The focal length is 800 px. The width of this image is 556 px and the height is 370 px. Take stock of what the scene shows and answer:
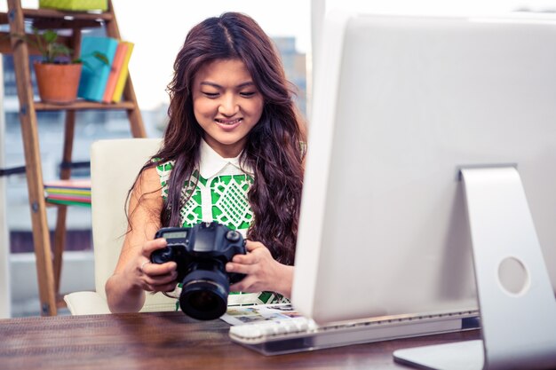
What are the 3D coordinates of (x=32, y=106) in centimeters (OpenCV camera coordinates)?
(-80, -26, 259)

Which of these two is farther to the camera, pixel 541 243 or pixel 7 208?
pixel 7 208

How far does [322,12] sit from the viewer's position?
10.6 feet

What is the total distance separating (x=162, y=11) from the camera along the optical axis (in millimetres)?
3285

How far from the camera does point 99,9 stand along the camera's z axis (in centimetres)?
275

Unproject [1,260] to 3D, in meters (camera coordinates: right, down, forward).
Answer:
(-1.09, 0.30, 3.14)

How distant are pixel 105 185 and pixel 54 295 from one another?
102 centimetres

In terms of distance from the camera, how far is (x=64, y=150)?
3.03 metres

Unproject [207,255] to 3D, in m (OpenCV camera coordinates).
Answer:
(-0.10, 0.10, 1.10)

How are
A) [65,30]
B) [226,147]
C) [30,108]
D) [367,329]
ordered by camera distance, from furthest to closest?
[65,30], [30,108], [226,147], [367,329]

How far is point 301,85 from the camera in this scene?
347cm

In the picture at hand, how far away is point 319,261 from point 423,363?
225 mm

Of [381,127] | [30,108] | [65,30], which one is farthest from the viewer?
[65,30]

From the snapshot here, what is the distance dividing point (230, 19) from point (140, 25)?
1.66 m

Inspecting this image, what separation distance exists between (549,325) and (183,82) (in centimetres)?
98

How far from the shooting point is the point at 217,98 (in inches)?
64.2

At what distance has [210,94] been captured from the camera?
5.36 feet

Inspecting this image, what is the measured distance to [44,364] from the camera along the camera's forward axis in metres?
1.04

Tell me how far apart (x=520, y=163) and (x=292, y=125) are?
0.88m

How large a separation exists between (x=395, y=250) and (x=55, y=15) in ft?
6.85

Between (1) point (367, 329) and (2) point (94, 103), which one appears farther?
(2) point (94, 103)

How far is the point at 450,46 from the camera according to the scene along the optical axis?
896 millimetres

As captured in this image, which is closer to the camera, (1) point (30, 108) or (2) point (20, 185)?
(1) point (30, 108)
